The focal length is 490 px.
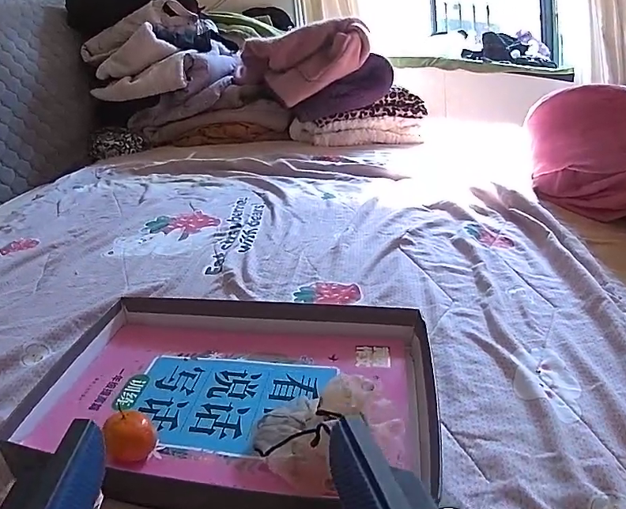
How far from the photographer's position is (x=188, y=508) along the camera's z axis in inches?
10.19

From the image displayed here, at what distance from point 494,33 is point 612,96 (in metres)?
2.509

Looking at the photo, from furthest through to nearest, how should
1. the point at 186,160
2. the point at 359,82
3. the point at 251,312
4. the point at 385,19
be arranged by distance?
the point at 385,19 → the point at 359,82 → the point at 186,160 → the point at 251,312

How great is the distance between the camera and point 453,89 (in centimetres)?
273.3

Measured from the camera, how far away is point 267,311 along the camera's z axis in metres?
0.462

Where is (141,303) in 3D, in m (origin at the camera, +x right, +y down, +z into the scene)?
(-0.175, 0.050, 0.473)

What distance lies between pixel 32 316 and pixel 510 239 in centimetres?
62.9

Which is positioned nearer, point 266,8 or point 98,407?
point 98,407

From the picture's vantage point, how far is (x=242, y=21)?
1844 millimetres

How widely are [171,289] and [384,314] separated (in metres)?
0.249

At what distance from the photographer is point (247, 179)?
911 millimetres

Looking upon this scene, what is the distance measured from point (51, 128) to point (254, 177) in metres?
0.693

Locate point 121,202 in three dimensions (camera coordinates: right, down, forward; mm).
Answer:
(-340, -98, 821)

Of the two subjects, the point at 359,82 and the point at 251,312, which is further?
the point at 359,82

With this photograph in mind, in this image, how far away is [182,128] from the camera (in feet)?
4.467

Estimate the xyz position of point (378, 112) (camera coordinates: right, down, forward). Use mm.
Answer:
(192, -392, 1303)

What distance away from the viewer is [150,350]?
43.4cm

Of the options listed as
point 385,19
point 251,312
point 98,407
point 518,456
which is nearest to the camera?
point 518,456

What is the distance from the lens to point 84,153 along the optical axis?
1321 mm

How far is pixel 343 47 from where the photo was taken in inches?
47.81

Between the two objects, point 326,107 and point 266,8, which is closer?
point 326,107

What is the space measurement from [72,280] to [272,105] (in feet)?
3.112

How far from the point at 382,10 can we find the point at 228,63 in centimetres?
215.5
